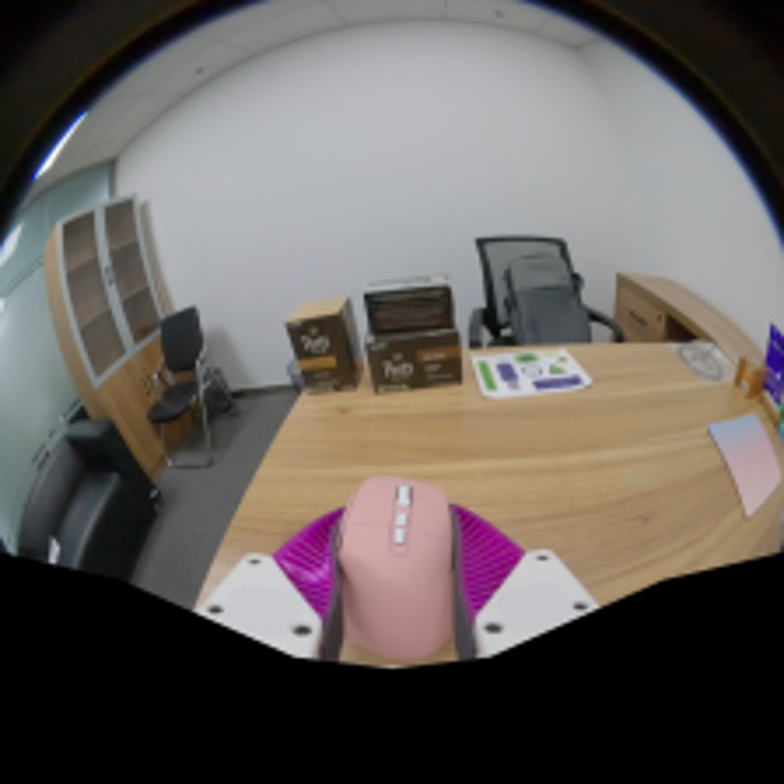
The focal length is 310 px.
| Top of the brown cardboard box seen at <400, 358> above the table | 0.095 meters |
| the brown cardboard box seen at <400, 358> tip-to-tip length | 0.141 meters |
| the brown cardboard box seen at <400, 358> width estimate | 0.089 meters |
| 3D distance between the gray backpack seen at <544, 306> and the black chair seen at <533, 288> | 0.078 meters |
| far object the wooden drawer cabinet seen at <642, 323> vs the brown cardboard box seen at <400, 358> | the wooden drawer cabinet |
